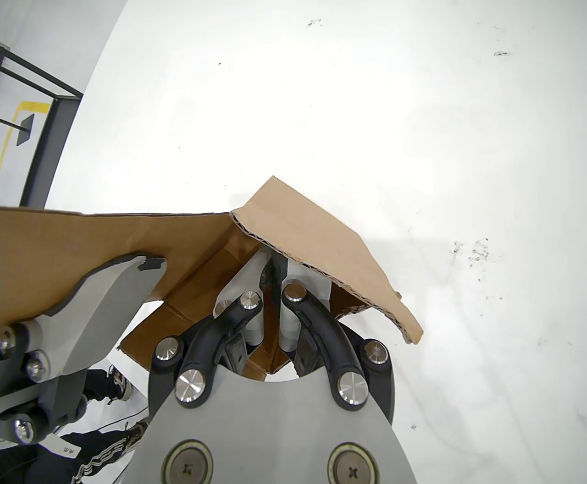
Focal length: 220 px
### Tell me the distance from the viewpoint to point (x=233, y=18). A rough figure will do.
approximately 26 cm

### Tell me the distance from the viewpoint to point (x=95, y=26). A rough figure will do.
approximately 156 cm

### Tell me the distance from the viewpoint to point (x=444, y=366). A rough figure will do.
approximately 16 cm

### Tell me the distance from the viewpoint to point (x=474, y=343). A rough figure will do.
approximately 15 cm

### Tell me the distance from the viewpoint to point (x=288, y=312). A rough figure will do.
approximately 8 cm

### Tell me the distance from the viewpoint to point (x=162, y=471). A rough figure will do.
approximately 5 cm

